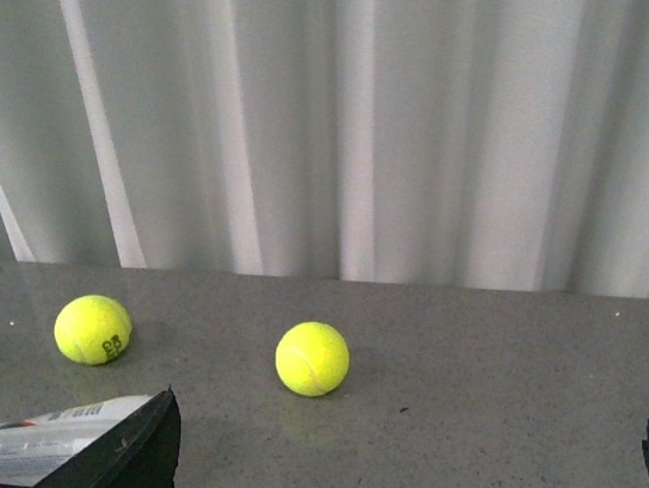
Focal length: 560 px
Of the surface at (x=192, y=194) and the surface at (x=63, y=328), the more remote from the camera is the surface at (x=192, y=194).
The direct distance between the surface at (x=63, y=328) and the surface at (x=459, y=55) works out to 48.9 cm.
A straight line from the surface at (x=97, y=89) to the surface at (x=86, y=338) would be 27.1 cm long.
Of the surface at (x=97, y=89) and the surface at (x=86, y=338), the camera is farther from the surface at (x=97, y=89).
In the real scene, the surface at (x=442, y=307) and the surface at (x=445, y=87) are separated by 25.1 cm, point to point.
The camera sees the surface at (x=459, y=55) at a depth of 60.4 cm.
